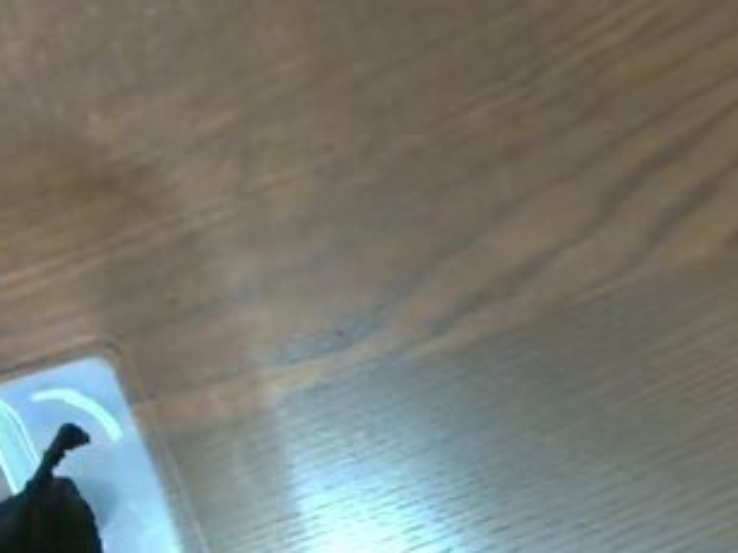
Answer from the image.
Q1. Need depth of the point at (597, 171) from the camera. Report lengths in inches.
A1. It's 12.0 inches away.

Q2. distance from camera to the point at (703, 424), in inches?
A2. Approximately 12.2 inches.

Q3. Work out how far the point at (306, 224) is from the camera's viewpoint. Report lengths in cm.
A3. About 32.2 centimeters from the camera.

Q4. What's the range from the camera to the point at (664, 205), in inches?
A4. The point at (664, 205) sits about 11.9 inches away.

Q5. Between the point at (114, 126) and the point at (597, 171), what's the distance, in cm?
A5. roughly 19.6 centimeters

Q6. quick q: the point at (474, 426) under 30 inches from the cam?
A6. yes

